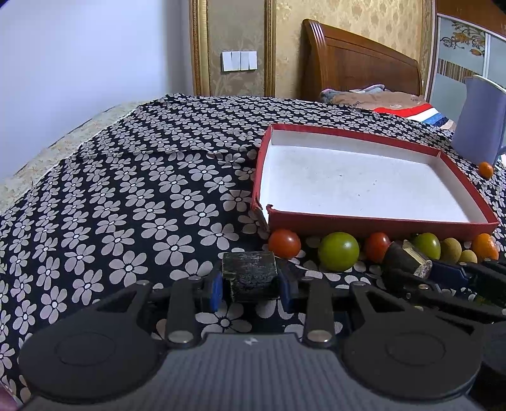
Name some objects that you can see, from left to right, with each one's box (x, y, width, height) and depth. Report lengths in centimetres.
1. white light switch: [221, 51, 12, 21]; 84.1 cm
2. white light switch: [231, 51, 10, 20]; 86.2 cm
3. white light switch: [240, 51, 9, 20]; 89.0 cm
4. white light switch: [248, 51, 10, 19]; 91.3 cm
5. white red-rimmed box: [251, 124, 248, 116]; 28.3 cm
6. red tomato: [268, 229, 33, 30]; 18.8 cm
7. wooden bed headboard: [300, 19, 122, 82]; 109.3 cm
8. green tomato: [318, 232, 42, 40]; 17.3 cm
9. striped blanket: [320, 84, 136, 46]; 112.2 cm
10. red tomato: [364, 232, 27, 32]; 18.4 cm
11. green tomato: [412, 233, 29, 27]; 17.1 cm

